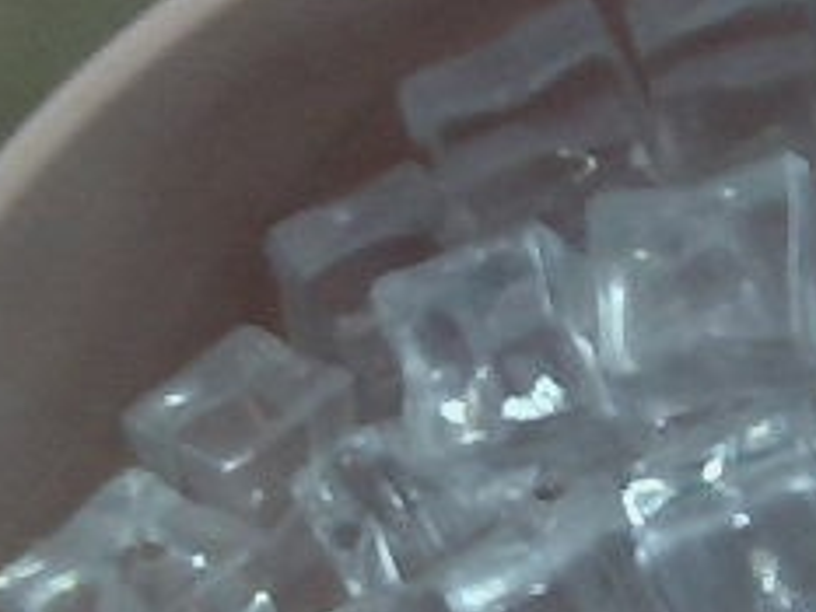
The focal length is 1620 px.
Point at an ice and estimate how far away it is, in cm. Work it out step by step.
Location: (719, 271)
Edge pixels: (700, 182), (737, 403)
Apparent size = sqrt((737 - 700)^2 + (403 - 182)^2) = 224 px
Physical size ≈ 2.4 cm
Depth = focal length * physical size / apparent size = 1620 * 2.4 / 224 = 17.4 cm
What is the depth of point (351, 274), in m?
0.189
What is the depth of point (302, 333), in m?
0.193
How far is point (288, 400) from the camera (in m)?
0.191
